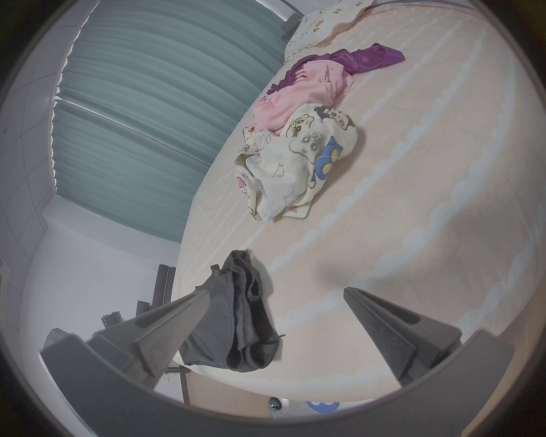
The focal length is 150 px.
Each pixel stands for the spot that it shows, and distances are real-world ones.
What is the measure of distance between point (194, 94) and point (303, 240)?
165.9cm

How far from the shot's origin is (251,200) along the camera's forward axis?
0.762 feet

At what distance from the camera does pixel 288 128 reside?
0.179 metres

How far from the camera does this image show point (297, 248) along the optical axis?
0.604 feet

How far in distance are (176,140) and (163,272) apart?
6.272 feet

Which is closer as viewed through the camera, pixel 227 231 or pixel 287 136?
pixel 287 136

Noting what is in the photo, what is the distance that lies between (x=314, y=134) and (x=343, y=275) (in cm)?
14.8

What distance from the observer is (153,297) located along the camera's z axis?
5.170 feet

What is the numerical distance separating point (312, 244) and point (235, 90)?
1609 mm

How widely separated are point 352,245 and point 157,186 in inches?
85.68

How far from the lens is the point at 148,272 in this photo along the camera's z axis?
1.809 meters

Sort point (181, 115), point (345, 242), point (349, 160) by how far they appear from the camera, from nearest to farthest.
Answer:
point (345, 242)
point (349, 160)
point (181, 115)

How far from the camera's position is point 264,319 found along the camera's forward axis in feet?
0.567

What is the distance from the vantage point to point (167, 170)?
1488mm

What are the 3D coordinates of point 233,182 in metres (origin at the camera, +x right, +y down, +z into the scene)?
(-0.137, -0.127, 0.495)

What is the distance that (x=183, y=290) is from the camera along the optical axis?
22.91 inches

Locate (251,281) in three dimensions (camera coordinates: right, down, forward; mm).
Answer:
(-32, 91, 206)

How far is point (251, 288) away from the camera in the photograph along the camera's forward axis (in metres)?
0.192

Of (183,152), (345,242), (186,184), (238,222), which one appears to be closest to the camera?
(345,242)

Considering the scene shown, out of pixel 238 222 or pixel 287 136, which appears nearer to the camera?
pixel 287 136

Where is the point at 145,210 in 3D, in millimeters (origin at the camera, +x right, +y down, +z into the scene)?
(-1878, -123, 1754)

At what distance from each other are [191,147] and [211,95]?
579 mm

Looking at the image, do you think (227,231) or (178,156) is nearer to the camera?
(227,231)
